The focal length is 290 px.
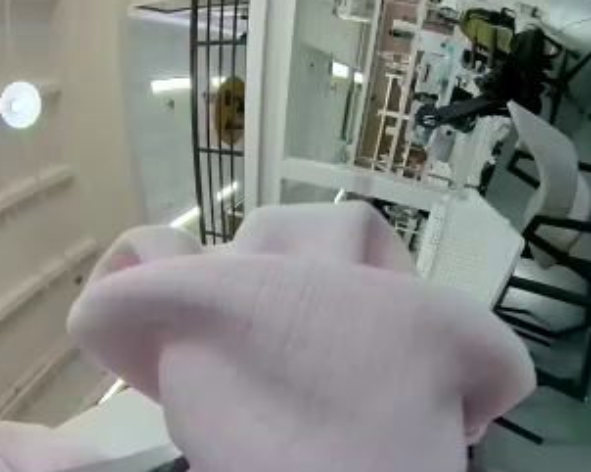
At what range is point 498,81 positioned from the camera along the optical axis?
1690 millimetres

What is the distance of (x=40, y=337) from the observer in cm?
427.9

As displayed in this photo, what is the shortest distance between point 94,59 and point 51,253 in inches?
137.91

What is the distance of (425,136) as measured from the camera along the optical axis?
308.0cm

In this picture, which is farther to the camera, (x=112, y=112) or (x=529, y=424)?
(x=112, y=112)

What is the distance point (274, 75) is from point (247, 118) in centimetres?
58.7

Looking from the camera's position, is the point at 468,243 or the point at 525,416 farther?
the point at 525,416

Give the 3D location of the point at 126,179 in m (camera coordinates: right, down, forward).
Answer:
(-2.988, -1.091, 4.880)

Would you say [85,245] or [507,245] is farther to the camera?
[85,245]

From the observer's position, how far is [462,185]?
3296mm

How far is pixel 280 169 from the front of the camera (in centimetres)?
373.7

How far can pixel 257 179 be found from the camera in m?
3.826

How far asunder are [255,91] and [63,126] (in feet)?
12.986

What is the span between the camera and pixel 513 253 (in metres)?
0.744

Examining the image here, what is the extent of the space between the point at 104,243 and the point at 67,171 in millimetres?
1687

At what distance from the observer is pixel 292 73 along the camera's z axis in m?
3.270

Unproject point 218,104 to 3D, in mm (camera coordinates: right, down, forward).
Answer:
(-1054, -1838, 3962)

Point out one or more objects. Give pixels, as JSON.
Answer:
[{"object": "pink clothes", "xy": [306, 386]}]
